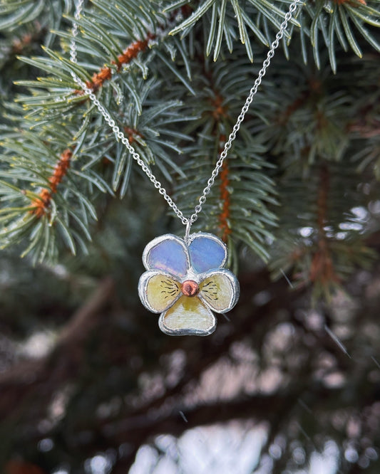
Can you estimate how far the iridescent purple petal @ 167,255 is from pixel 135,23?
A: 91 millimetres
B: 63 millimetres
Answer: B
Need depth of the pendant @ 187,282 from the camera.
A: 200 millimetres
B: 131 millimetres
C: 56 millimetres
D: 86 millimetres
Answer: A
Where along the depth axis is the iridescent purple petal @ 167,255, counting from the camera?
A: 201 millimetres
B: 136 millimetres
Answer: A
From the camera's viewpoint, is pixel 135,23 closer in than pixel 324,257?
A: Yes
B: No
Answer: A
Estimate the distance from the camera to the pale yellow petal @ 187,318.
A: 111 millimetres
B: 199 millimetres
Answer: B
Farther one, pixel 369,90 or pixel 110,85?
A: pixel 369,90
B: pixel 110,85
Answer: A
